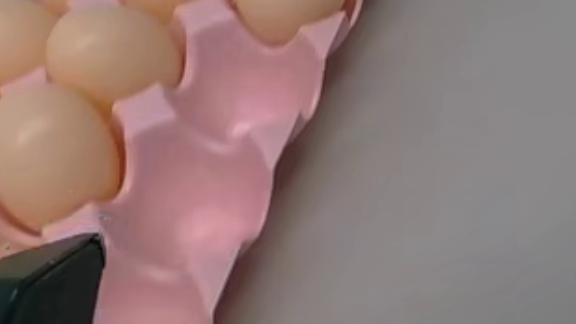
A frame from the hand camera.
How many centimetres is the smooth egg from the camera along each axis? The axes are x forward, y left, z up; give signed x, y, z.

(23.3, 5.4, 5.4)

